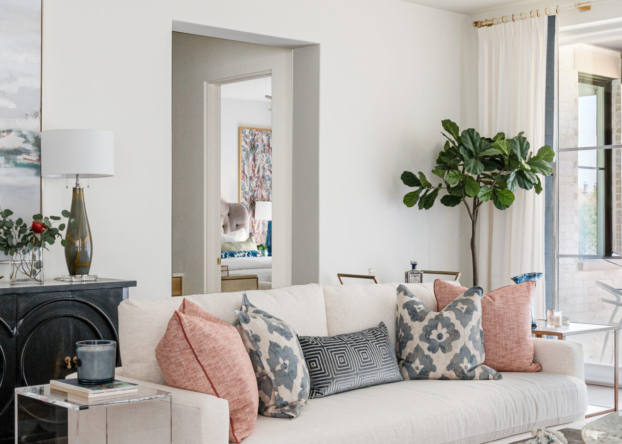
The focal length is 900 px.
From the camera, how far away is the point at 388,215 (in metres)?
6.89

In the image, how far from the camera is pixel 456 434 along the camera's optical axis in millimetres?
3540

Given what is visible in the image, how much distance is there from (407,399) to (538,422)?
29.3 inches

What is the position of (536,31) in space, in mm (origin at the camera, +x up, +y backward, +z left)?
(1431, -6899, -1693)

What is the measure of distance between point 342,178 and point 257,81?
279 cm

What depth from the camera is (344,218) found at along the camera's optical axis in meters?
6.57

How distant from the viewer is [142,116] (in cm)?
546

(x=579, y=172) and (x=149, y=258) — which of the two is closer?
(x=149, y=258)

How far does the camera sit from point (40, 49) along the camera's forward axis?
16.4 ft

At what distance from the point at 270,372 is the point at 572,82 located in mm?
4517

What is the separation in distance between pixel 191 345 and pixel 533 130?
4.51 meters

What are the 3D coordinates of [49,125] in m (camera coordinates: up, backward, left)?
(0.53, -5.03, 1.45)

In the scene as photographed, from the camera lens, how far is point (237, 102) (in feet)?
36.0

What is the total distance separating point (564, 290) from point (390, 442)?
13.2 ft

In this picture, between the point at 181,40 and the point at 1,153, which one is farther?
the point at 181,40

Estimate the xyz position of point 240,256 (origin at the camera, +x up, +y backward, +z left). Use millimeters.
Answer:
(-339, -8707, 678)

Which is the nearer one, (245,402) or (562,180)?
(245,402)

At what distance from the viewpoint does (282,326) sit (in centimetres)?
343

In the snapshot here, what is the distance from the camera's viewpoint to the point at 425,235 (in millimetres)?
7189

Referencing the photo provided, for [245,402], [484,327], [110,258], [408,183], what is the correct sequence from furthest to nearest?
[408,183], [110,258], [484,327], [245,402]

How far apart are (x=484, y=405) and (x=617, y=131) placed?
143 inches

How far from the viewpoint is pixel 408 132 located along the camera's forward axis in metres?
7.04

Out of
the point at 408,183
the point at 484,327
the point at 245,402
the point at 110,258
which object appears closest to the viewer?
the point at 245,402
